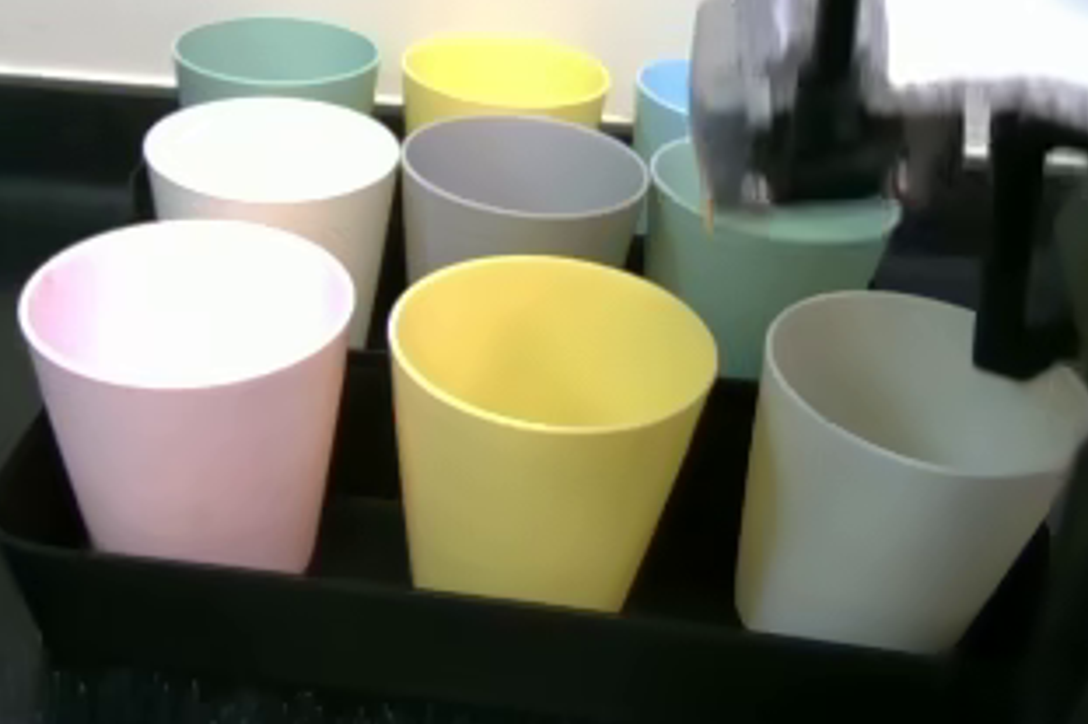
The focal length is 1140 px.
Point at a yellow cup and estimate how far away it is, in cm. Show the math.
Pixel: (554, 351)
Edges: (521, 600), (563, 259)
Apparent span = √((563 - 521)² + (600 - 259)²) = 344 px
True span ≈ 8.7 cm
Distance = focal length · true span / apparent span = 1140 · 8.7 / 344 = 28.8 cm
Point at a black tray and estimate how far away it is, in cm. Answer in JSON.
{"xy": [655, 666], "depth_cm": 25.5}
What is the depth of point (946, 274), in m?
0.477
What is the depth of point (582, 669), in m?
0.260
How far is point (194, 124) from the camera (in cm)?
36.8
